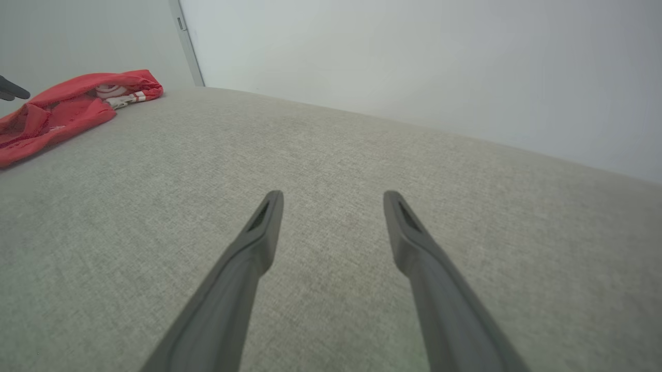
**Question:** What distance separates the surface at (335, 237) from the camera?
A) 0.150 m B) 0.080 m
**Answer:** A

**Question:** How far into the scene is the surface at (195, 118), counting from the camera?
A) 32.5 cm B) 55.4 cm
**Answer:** A

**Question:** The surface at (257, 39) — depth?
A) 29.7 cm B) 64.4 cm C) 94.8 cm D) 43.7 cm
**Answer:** B

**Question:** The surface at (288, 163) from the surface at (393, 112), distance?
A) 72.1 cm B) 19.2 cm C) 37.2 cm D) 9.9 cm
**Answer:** C

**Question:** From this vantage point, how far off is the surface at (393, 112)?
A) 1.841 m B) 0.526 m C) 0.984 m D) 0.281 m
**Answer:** B

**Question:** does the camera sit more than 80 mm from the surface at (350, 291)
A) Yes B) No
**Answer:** A

